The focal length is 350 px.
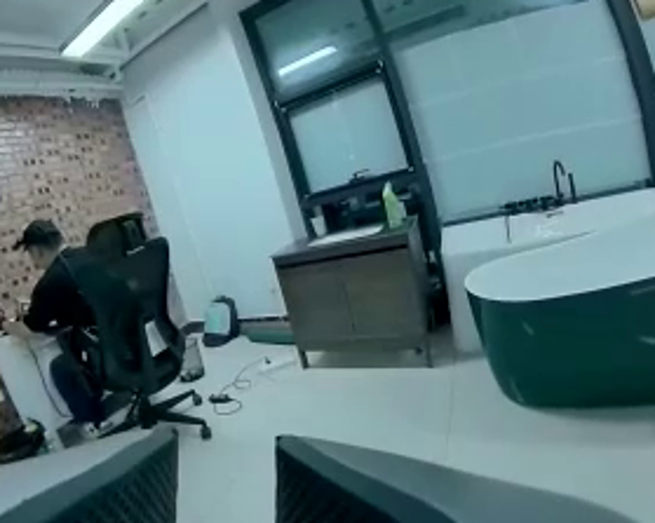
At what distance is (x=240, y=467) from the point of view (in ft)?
4.49

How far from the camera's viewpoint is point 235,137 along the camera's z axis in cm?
253.9

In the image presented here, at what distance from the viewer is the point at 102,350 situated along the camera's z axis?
130.4cm

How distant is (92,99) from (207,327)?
2300 millimetres

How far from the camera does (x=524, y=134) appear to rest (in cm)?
230.1

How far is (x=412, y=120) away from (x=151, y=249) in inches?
75.95

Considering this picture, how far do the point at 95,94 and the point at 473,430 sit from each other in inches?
140.92

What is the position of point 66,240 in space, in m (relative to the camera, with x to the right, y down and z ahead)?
(-1.914, -0.165, 2.162)

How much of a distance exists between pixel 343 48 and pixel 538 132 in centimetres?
147.8

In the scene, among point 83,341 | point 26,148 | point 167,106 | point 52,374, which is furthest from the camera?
point 167,106

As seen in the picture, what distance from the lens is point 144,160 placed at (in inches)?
114.40

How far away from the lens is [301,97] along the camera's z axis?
2.59 metres

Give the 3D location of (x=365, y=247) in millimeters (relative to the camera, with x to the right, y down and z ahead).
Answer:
(192, -71, 1839)

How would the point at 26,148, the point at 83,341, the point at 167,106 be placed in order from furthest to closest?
the point at 167,106 → the point at 26,148 → the point at 83,341

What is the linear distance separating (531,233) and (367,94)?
1.44 metres

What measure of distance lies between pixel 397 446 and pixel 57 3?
325.2cm

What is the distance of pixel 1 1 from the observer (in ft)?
4.18

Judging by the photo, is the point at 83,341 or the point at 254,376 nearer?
the point at 83,341

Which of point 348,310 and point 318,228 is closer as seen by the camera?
point 348,310

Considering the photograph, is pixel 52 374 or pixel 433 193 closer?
pixel 52 374

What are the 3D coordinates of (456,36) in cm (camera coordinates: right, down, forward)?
(94.5, -150.6, 223.5)

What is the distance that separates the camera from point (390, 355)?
2.15 m

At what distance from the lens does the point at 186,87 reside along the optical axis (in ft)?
8.35
